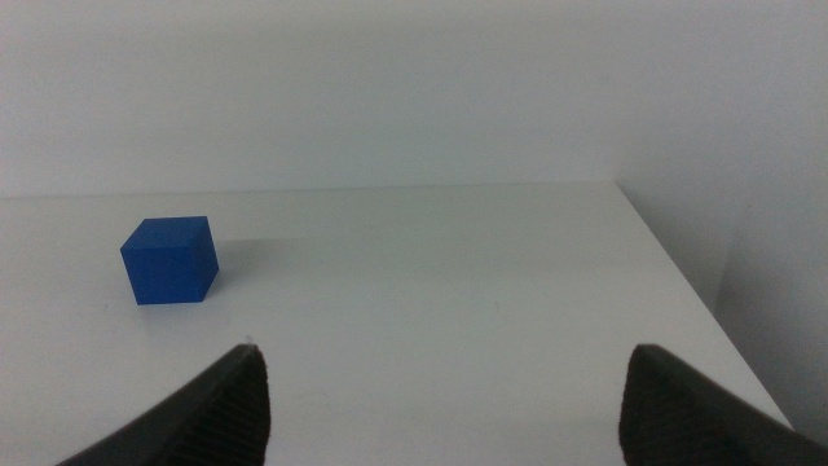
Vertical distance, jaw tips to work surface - 6.7 inches
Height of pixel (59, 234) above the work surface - 0.0 inches
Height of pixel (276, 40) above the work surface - 6.3 inches
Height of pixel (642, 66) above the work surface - 4.9 inches
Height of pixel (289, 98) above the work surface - 4.0 inches
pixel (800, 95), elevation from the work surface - 4.0 inches
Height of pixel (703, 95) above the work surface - 3.6 inches
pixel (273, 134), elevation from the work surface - 2.6 inches
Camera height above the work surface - 10.0 inches
